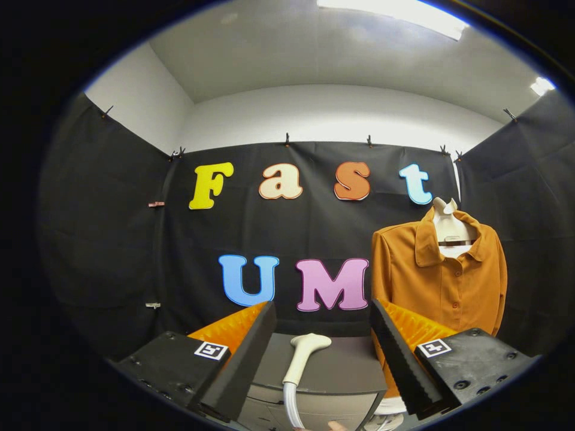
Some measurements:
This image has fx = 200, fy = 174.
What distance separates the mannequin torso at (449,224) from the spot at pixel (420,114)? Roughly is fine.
approx. 140 centimetres
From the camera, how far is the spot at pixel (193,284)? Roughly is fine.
approx. 93 centimetres
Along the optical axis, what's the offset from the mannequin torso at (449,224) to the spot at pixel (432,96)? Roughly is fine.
approx. 79 centimetres
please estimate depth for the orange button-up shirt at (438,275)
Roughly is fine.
approx. 31 centimetres
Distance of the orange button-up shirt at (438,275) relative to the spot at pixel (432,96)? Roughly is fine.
approx. 196 centimetres
